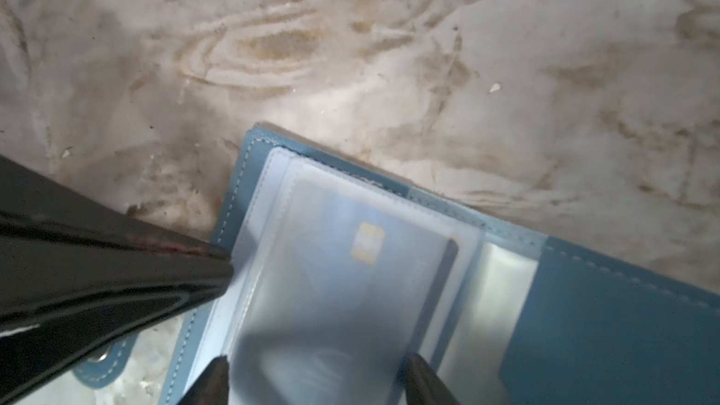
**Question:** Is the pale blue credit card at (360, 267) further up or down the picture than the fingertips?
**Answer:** Up.

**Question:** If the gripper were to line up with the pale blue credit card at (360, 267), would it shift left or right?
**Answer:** Right.

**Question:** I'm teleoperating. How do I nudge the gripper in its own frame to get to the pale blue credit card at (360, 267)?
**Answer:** Right: 0.013 m, up: 0.025 m, forward: 0.016 m.

